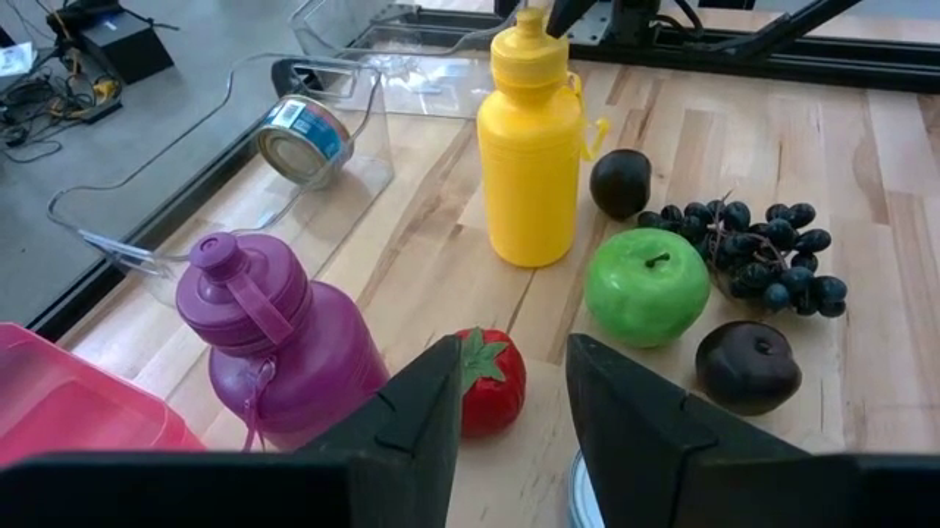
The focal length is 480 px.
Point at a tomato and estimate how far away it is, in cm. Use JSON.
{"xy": [485, 385], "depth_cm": 27.3}
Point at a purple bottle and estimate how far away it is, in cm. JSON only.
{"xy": [279, 330], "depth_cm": 17.3}
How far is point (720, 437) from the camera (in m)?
0.061
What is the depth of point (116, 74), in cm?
265.0
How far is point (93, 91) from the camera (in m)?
2.612
